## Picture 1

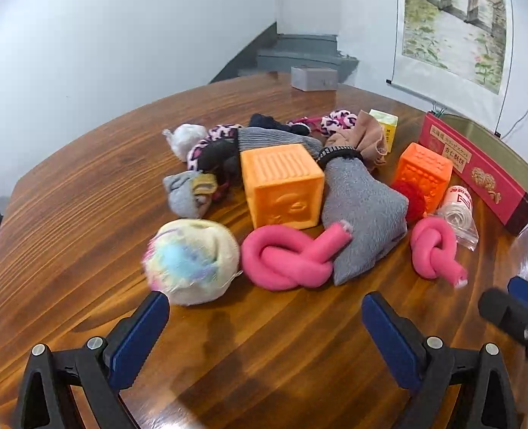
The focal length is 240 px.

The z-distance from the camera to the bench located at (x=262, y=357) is 0.122 metres.
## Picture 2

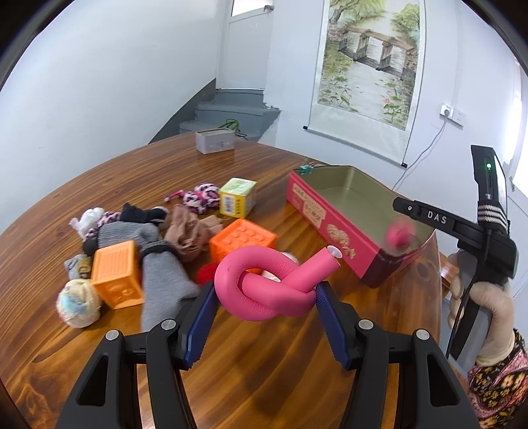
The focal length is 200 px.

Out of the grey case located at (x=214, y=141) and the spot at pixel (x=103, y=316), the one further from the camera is the grey case located at (x=214, y=141).
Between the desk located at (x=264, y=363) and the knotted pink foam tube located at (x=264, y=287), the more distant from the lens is the desk.
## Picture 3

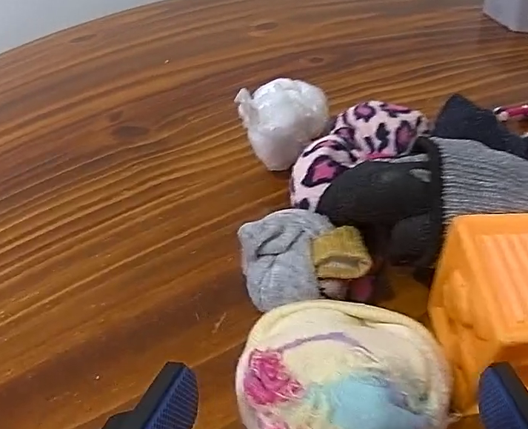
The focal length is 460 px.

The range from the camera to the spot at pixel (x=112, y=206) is 0.249 metres.
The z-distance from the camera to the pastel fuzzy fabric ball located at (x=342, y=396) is 0.104 metres.
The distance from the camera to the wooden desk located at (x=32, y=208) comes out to 0.254 metres.
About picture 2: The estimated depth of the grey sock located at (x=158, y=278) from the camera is 0.170 metres.
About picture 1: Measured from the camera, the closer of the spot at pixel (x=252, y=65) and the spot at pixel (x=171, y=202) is the spot at pixel (x=171, y=202).
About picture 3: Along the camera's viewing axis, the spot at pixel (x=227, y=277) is 0.203 metres out.
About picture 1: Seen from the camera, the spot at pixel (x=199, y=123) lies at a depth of 0.397 metres.
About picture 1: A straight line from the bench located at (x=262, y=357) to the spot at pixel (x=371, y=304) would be 0.073 metres long.
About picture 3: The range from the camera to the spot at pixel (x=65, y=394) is 0.163 metres.
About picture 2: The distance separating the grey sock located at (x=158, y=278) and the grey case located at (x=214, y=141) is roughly 0.495 metres.
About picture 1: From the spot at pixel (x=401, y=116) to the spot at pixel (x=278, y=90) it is 0.316 metres.
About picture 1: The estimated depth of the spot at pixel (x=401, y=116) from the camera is 0.429 metres.
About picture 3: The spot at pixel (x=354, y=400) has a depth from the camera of 0.103 metres.
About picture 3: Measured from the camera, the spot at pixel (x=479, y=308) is 0.123 metres away.
